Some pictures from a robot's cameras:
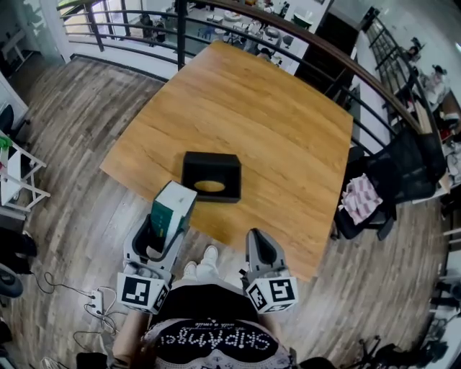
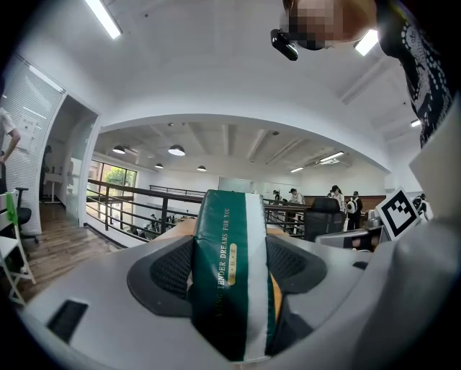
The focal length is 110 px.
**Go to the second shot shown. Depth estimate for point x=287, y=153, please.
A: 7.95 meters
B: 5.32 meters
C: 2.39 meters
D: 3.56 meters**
B

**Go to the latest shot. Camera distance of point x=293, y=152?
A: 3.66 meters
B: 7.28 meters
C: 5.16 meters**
C

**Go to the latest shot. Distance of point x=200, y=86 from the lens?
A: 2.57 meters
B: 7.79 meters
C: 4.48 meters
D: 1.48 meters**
D

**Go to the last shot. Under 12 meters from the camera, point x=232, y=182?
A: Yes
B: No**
A

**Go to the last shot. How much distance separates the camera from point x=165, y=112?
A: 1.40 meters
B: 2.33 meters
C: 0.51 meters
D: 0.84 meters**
A

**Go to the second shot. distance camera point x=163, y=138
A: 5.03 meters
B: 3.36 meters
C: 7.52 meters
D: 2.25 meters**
A

